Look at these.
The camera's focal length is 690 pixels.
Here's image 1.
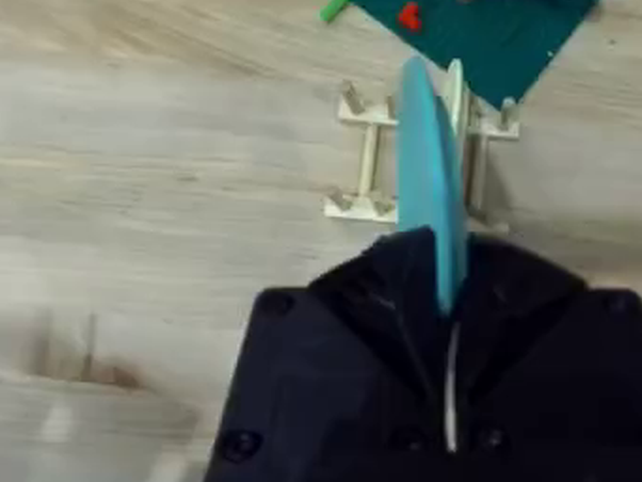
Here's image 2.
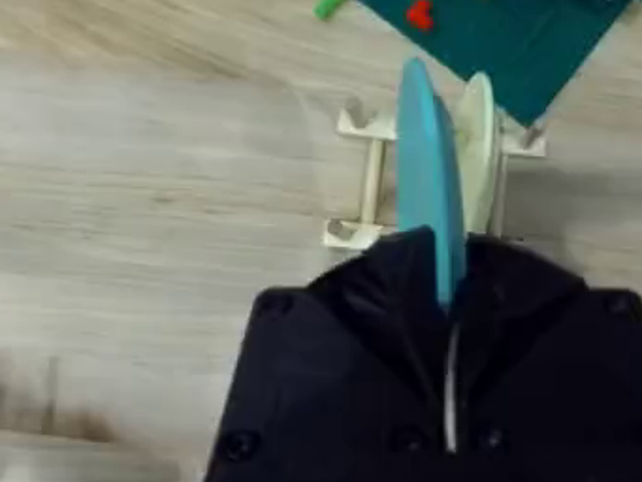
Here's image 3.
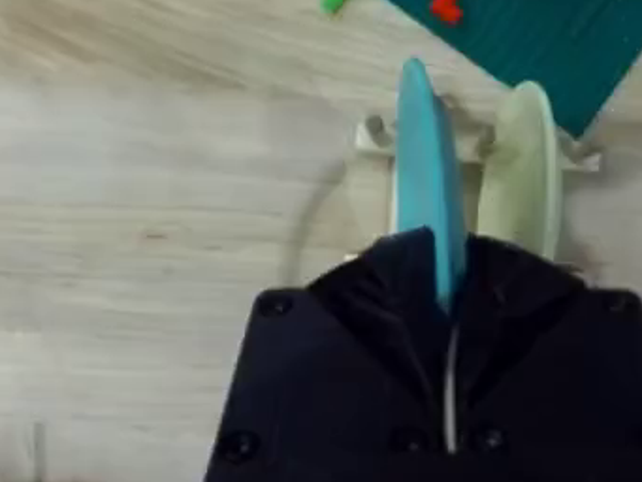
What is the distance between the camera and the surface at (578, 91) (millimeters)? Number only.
345
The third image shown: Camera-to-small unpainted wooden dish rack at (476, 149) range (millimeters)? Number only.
345
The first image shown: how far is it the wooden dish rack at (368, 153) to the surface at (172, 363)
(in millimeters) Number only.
195
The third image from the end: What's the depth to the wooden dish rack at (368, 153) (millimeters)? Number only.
476
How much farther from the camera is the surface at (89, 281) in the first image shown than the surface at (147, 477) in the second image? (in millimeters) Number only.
77
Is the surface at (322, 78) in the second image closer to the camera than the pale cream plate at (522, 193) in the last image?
no
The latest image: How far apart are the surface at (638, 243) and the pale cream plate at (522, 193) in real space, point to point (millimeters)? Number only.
117
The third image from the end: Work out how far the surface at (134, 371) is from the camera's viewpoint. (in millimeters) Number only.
500
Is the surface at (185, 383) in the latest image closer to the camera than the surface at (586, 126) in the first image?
yes
